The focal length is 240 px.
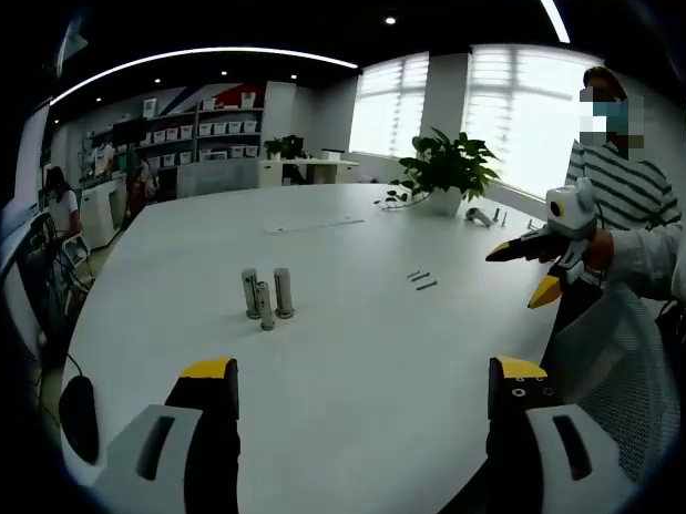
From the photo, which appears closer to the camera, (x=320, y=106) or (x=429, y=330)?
(x=429, y=330)

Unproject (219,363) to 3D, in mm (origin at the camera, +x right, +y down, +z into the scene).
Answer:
(-60, 51, 94)

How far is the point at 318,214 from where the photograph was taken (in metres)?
0.72

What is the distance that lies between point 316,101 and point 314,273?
584.6 centimetres

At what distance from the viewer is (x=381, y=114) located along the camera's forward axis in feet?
10.99

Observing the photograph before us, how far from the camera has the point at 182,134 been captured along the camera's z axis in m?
3.50

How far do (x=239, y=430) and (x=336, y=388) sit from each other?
0.10 meters

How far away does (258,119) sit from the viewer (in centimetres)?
427.5

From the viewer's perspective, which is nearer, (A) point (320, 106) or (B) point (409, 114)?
(B) point (409, 114)

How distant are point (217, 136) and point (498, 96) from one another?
499.1cm

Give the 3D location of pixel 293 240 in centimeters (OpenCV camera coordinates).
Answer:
(-11.3, -3.6, 52.2)

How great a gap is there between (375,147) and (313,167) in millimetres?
1114

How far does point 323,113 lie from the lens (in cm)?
468.5

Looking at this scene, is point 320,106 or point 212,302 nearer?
point 212,302

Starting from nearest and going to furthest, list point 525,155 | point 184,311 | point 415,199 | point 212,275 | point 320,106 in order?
point 184,311, point 212,275, point 415,199, point 525,155, point 320,106

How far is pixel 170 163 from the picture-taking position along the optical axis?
364.3 cm

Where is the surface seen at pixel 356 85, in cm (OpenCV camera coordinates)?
(19.4, -333.2, 366.7)

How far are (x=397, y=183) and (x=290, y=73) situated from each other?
17.341 ft

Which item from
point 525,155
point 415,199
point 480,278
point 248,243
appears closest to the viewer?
point 480,278

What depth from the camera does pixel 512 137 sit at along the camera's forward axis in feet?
5.77

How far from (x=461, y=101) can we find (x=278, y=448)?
317.6 cm

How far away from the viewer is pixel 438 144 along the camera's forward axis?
815 millimetres

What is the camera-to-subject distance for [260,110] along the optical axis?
415.0 centimetres
